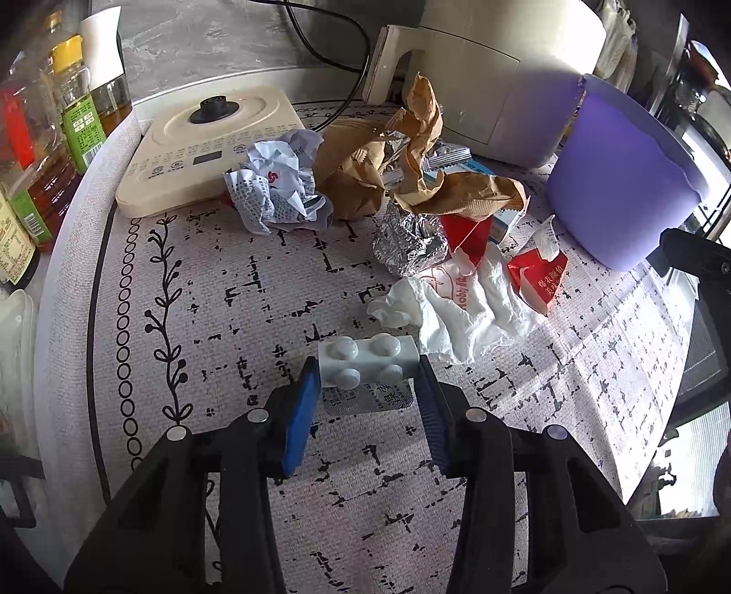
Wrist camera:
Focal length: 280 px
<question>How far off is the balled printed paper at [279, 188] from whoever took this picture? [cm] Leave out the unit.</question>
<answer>13.3</answer>
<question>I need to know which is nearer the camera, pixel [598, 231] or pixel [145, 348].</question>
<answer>pixel [145, 348]</answer>
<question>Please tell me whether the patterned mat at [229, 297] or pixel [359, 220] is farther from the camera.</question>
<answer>pixel [359, 220]</answer>
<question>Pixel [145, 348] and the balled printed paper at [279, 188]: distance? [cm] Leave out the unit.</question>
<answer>11.8</answer>
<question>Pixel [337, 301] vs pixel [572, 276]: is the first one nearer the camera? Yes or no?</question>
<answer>Yes</answer>
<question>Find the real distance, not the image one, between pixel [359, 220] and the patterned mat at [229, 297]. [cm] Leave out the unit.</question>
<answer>10.3</answer>
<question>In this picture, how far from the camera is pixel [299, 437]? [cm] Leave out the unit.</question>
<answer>7.8</answer>
